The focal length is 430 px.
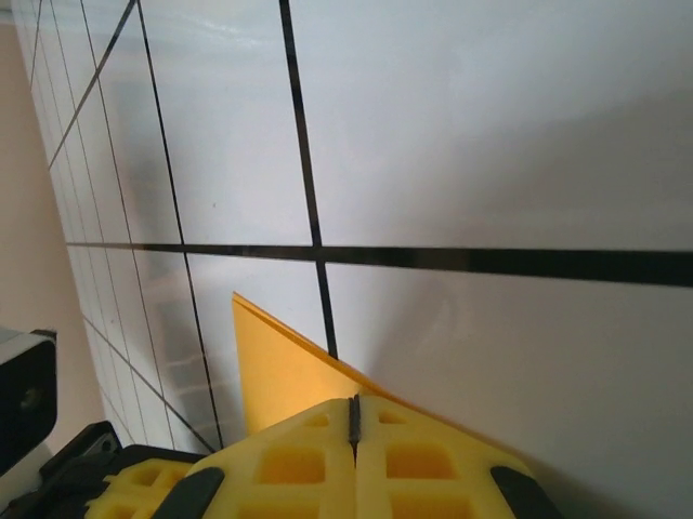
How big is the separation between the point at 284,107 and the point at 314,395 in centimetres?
7.3

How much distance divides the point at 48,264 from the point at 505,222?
0.687 metres

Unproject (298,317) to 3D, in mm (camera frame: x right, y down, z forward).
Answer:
(-13, 14, 114)

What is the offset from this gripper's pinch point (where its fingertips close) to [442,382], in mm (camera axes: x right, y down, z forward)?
(15, -13, -16)

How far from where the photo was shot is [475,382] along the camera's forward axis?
71 millimetres

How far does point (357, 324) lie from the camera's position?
0.306 ft

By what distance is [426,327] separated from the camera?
78 millimetres

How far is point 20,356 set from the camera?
14.6cm

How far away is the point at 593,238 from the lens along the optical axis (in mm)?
52

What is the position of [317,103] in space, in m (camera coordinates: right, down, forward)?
(-0.006, -0.034, 0.089)

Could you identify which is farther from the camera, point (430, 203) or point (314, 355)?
point (314, 355)

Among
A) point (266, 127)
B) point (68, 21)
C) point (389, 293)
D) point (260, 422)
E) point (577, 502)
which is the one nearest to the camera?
point (577, 502)

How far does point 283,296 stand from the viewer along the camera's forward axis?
11.8cm

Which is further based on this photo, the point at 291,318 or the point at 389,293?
the point at 291,318

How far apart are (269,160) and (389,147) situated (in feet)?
0.143

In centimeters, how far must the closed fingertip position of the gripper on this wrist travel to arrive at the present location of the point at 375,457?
2.8

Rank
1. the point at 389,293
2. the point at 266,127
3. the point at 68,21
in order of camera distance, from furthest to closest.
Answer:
the point at 68,21 > the point at 266,127 > the point at 389,293

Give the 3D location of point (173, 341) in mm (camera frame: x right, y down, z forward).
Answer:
(-90, 40, 222)

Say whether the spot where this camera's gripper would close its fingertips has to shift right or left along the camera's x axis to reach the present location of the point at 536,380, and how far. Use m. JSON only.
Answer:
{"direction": "right", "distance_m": 0.026}

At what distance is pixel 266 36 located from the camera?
3.90 inches

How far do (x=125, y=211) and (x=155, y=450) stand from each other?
0.462 feet

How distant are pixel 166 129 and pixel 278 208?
86 mm

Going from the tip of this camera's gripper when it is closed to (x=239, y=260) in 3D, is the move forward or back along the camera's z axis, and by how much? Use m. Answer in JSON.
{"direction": "forward", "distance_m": 0.043}

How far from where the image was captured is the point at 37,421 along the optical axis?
0.523 ft

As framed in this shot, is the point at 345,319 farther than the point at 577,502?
Yes

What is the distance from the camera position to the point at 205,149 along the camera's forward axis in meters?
0.141

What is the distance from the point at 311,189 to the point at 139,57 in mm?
131
